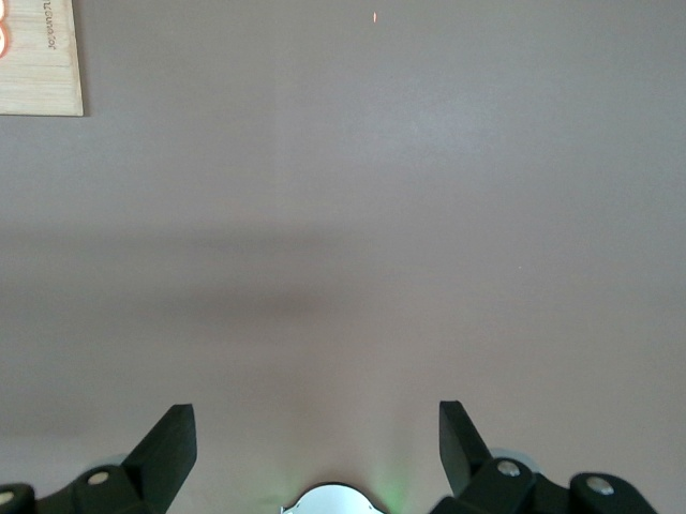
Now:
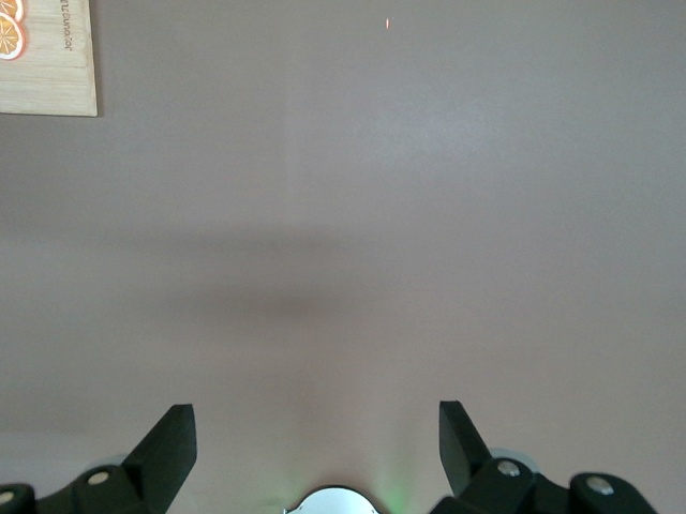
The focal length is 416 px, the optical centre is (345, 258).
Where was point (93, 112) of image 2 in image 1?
[79, 112]
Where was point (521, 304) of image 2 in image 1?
[515, 298]
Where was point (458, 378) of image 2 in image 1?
[453, 373]
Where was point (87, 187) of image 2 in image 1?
[75, 188]
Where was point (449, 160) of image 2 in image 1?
[440, 154]
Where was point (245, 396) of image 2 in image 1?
[240, 396]
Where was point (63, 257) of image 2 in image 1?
[53, 259]
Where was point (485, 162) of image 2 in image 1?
[476, 155]
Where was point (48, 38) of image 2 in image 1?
[31, 36]
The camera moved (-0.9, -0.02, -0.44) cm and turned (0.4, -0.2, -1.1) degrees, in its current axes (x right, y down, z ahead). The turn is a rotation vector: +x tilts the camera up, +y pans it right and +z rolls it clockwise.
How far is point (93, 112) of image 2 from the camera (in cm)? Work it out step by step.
Match in image 1: (79, 112)
Lens distortion: small
Without the rotation = (79, 112) rotated by (-0.4, 0.2, 1.1) degrees = (84, 111)
Disparity in x = 84 − 93 = -9 px, too small to triangulate
Depth by eye ≈ 59.1 cm
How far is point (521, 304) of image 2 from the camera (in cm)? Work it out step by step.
Match in image 1: (515, 298)
Lens distortion: small
Without the rotation = (515, 298) rotated by (-0.4, 0.2, 1.1) degrees = (516, 304)
Disparity in x = 516 − 521 = -5 px, too small to triangulate
Depth by eye ≈ 63.4 cm
